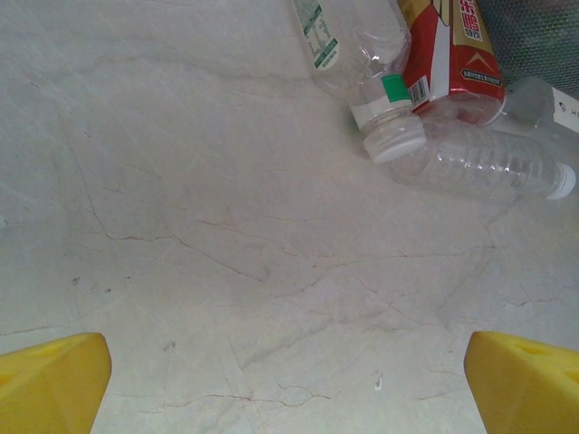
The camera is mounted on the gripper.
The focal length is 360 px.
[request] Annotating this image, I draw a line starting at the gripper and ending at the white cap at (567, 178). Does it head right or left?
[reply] right
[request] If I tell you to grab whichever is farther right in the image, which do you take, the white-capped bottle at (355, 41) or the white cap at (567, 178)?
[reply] the white cap
